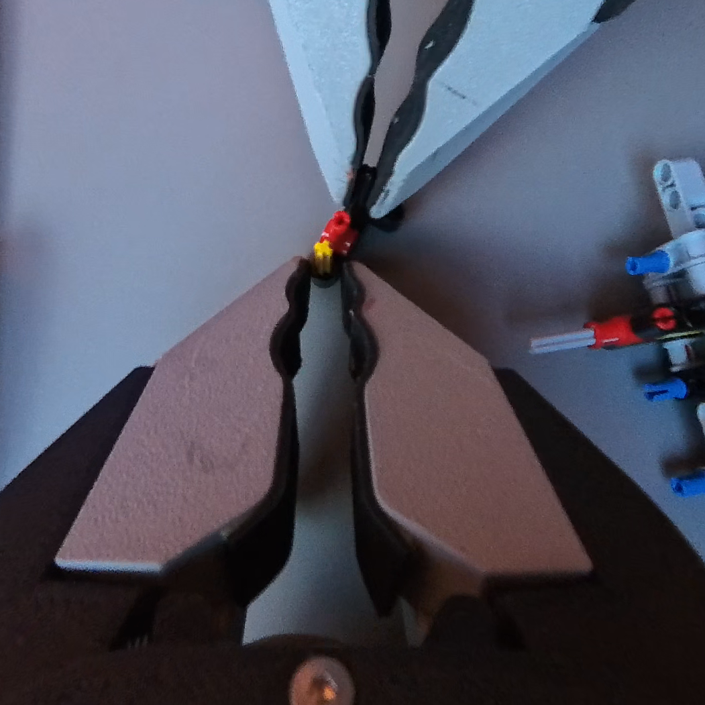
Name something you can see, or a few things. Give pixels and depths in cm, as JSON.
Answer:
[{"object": "grey table", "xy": [116, 90], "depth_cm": 15.8}]

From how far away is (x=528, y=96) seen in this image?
0.544 ft

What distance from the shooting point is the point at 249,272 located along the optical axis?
0.152 meters

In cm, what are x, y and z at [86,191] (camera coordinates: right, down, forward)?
(-7.9, -4.8, 15.3)

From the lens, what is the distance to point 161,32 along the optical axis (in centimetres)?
16.2

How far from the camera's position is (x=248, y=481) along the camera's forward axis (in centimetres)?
7.6

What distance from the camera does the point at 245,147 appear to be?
15.8cm

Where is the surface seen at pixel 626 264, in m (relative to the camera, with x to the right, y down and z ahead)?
(0.078, -0.027, 0.159)

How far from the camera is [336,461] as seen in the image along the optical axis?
0.476ft

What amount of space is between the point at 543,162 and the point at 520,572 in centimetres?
13.2

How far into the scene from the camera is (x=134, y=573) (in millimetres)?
65

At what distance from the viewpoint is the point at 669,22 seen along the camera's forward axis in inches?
6.79

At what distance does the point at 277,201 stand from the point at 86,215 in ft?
0.183
